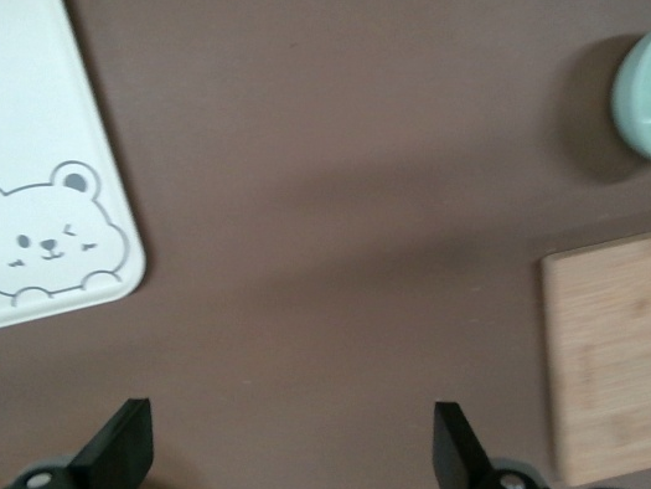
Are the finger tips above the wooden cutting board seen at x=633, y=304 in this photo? No.
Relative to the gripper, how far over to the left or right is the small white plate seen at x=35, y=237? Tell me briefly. I'd say 21.6 cm to the left.
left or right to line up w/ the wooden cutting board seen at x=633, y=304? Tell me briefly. Going by the photo, right.
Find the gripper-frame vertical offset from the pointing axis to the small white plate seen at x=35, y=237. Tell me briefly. Just 3.7 cm up.
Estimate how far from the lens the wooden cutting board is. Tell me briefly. 42.7 cm, roughly.
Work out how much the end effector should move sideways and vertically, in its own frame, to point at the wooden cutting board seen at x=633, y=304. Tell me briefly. Move 28.6 cm to the right and 3.0 cm down.
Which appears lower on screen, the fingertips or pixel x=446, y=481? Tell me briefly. Pixel x=446, y=481 is lower in the shot.
